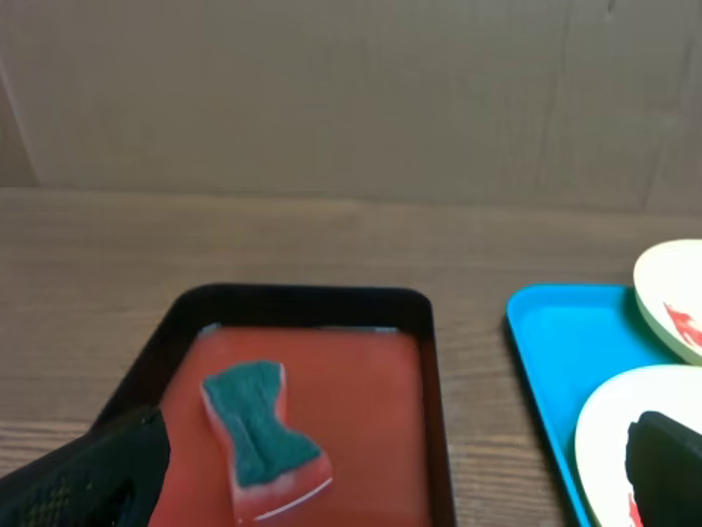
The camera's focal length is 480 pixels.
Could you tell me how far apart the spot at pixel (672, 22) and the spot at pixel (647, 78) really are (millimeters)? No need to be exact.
Around 59 mm.
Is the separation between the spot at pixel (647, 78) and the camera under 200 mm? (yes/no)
No.
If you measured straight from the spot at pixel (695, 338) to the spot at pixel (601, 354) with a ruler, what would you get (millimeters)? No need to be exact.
Around 79 mm.
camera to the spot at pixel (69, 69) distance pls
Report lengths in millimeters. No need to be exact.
Around 593 mm.
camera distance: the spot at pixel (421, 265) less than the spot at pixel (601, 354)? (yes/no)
No.
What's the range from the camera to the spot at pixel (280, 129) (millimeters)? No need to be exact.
Around 597 mm.
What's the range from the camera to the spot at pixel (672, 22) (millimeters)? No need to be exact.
Around 485 mm.
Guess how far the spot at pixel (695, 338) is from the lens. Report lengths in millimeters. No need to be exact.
Around 346 mm.
